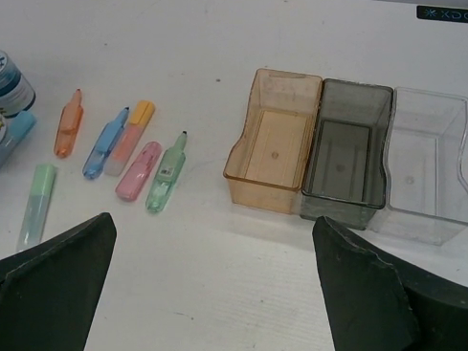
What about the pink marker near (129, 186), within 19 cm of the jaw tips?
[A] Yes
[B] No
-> [B] No
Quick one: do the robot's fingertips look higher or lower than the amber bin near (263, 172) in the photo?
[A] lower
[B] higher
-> [A] lower
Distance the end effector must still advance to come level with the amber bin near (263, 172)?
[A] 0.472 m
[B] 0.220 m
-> [B] 0.220 m
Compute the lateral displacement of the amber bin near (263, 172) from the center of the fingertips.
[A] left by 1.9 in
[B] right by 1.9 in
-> [B] right by 1.9 in
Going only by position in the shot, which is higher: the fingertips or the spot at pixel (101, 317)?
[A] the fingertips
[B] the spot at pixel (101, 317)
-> [A] the fingertips
